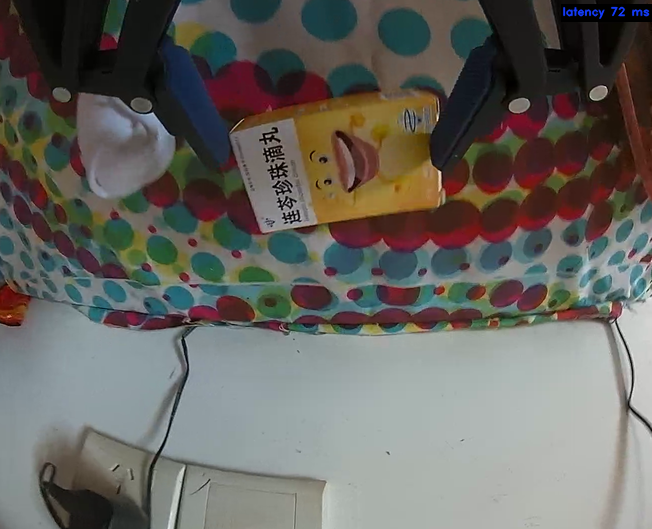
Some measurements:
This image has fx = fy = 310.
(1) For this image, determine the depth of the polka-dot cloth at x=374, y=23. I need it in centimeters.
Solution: about 10.5 centimetres
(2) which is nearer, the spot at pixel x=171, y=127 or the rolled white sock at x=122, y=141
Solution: the spot at pixel x=171, y=127
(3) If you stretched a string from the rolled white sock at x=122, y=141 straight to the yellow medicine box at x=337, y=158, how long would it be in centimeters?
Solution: about 9.2 centimetres
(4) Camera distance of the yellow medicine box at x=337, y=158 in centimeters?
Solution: about 11.8 centimetres
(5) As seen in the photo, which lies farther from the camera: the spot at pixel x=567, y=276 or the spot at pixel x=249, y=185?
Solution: the spot at pixel x=567, y=276
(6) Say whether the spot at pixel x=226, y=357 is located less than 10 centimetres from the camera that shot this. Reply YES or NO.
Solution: NO
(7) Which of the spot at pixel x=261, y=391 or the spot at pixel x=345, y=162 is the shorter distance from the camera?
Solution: the spot at pixel x=345, y=162
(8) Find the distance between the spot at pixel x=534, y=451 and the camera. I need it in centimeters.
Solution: about 14.3 centimetres
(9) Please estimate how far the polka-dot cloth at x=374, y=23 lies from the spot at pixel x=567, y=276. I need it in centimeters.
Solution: about 23.2 centimetres
